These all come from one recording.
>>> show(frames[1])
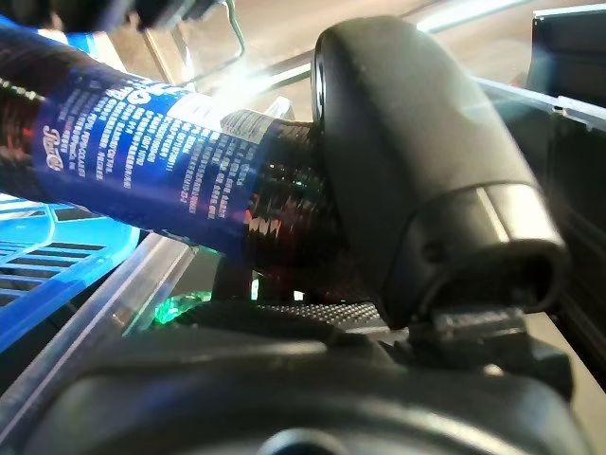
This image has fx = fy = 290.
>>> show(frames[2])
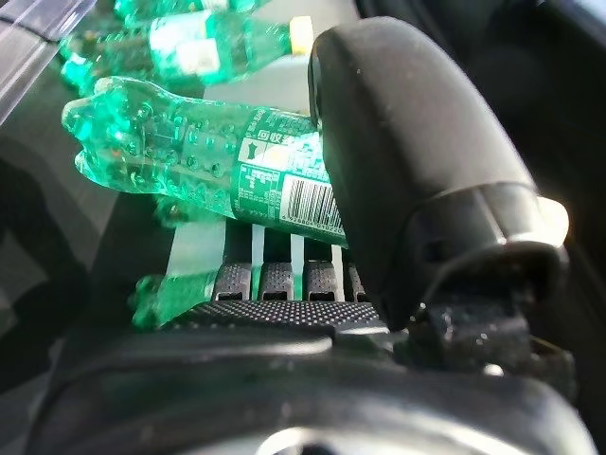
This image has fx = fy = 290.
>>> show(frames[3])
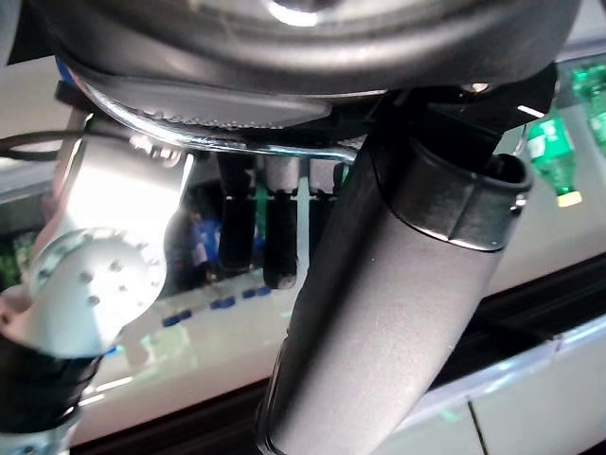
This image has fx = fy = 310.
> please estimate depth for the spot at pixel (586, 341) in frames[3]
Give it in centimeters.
44.5
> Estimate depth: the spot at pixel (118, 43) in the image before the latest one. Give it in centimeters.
24.7
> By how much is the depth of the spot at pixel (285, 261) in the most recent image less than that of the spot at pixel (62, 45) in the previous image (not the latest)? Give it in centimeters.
8.7
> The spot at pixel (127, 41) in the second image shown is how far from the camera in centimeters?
24.6
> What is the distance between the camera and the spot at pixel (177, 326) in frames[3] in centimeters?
59.2
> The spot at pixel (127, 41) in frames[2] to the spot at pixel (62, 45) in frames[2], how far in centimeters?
6.1
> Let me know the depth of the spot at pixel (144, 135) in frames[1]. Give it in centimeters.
9.4
